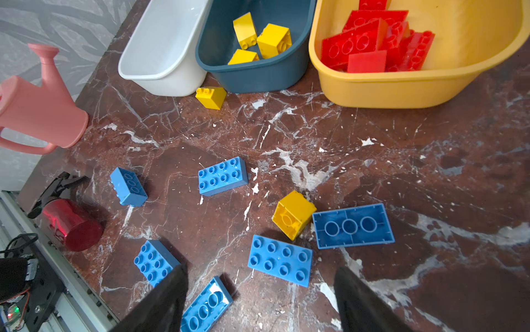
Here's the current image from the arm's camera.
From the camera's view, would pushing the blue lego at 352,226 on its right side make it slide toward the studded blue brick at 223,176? yes
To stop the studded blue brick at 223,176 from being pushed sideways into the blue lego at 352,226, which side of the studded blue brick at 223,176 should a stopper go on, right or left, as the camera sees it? right
